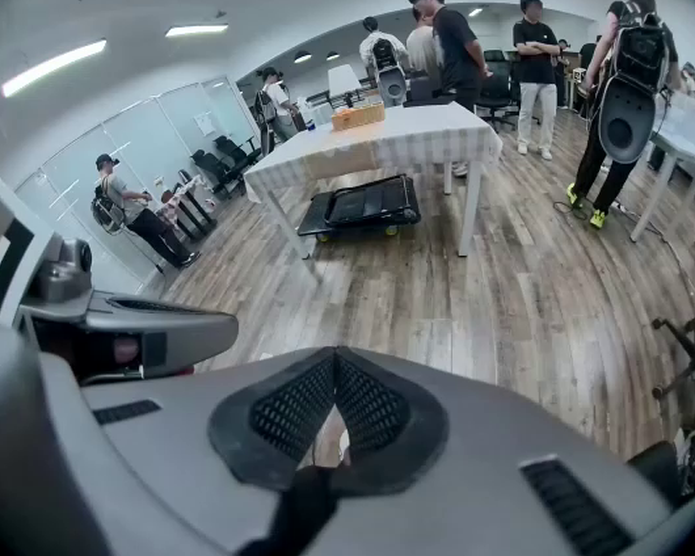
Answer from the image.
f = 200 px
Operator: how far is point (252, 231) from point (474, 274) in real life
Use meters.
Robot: My estimate is 2.152 m.
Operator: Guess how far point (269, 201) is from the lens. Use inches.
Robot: It's 42.7 in away.
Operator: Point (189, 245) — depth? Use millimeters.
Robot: The depth is 2490 mm.
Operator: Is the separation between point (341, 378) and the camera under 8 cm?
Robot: no
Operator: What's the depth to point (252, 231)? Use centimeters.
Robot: Point (252, 231) sits about 207.8 cm away.
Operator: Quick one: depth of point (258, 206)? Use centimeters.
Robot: Depth: 248.3 cm.
